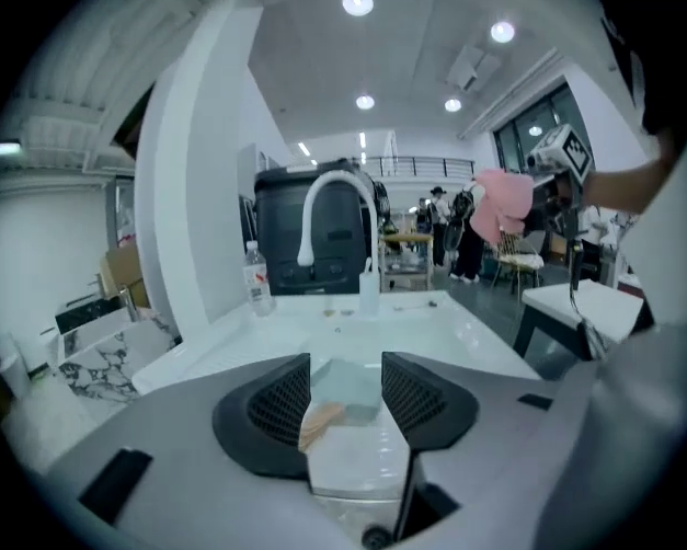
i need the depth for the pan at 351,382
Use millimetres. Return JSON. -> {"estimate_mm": 386}
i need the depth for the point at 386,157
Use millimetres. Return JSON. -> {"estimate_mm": 4982}
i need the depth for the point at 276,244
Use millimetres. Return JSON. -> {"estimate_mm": 757}
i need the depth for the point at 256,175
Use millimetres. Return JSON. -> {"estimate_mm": 637}
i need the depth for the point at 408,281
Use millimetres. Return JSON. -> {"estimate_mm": 1199}
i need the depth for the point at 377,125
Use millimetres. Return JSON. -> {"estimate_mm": 4273}
